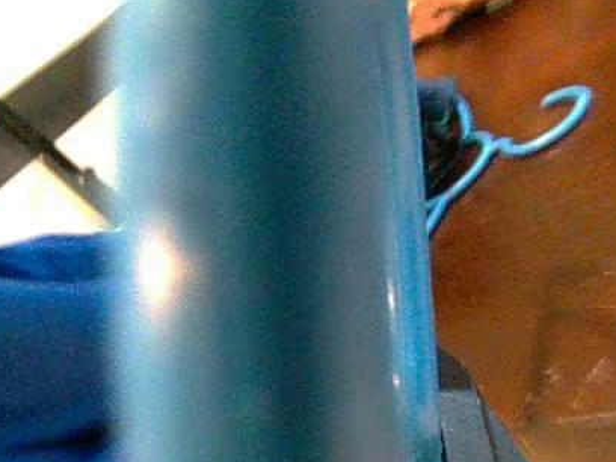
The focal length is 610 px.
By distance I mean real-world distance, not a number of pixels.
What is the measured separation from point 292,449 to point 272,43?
0.034 metres

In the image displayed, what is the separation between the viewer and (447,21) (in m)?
0.627

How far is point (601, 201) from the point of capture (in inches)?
11.73

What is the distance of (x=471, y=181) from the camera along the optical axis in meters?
0.396

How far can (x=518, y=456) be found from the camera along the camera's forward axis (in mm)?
73

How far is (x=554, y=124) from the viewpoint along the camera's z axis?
0.382 metres

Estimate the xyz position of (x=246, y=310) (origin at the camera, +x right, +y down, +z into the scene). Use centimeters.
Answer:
(-0.5, 0.7, 5.1)

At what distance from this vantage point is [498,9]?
0.615 meters

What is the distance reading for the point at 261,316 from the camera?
51 mm

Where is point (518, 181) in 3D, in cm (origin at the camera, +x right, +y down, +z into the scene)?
(12.3, -2.9, 36.3)

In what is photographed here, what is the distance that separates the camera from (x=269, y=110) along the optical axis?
52 millimetres

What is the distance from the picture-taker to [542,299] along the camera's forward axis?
272mm

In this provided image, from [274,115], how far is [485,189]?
0.349m

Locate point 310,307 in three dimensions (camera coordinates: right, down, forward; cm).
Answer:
(0.0, 0.7, 5.2)
